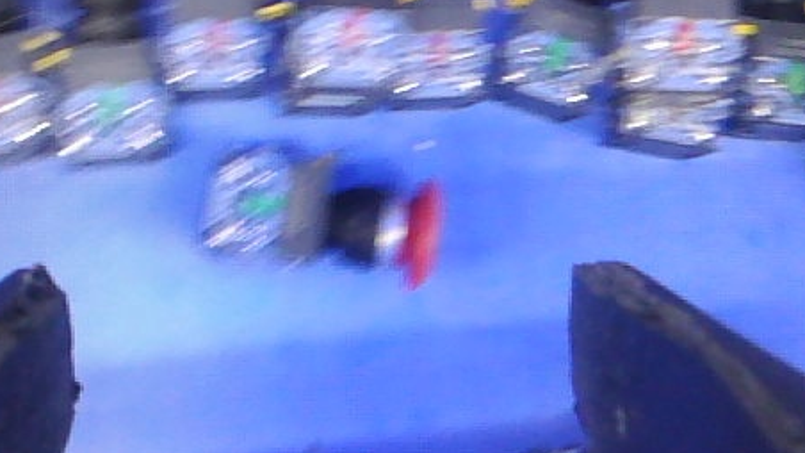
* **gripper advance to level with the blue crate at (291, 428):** 142 millimeters
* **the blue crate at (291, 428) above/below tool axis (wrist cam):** down: 125 millimeters
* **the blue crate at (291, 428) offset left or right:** left: 7 millimeters
